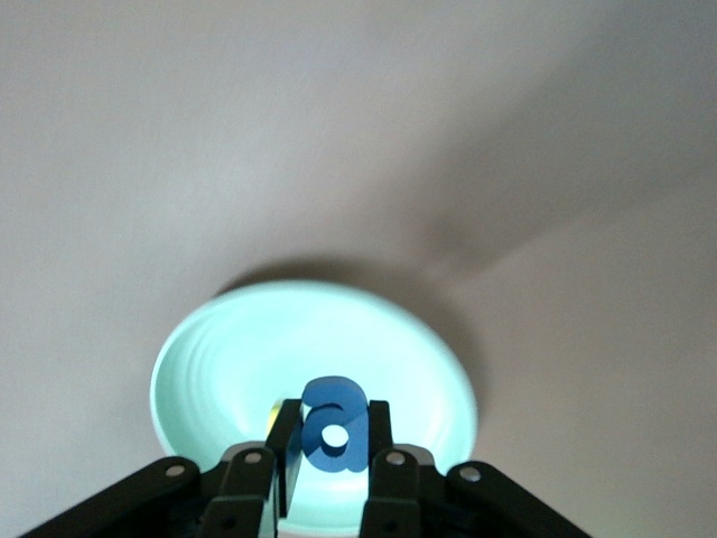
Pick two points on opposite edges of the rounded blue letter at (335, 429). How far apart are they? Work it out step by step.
Physical size ≈ 3.3 cm
Edges: (335, 377), (335, 472)
Size in the image = 472 − 377 = 95 px
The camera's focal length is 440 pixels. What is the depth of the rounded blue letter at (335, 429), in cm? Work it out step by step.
Depth = focal length × physical size ÷ size in the image = 440 × 3.3 ÷ 95 = 15.3 cm
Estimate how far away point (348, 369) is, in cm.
27.2
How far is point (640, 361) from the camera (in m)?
0.260
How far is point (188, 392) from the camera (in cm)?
28.5
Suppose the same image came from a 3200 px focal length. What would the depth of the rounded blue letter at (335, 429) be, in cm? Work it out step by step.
Depth = focal length × physical size ÷ size in the image = 3200 × 3.3 ÷ 95 = 111.2 cm
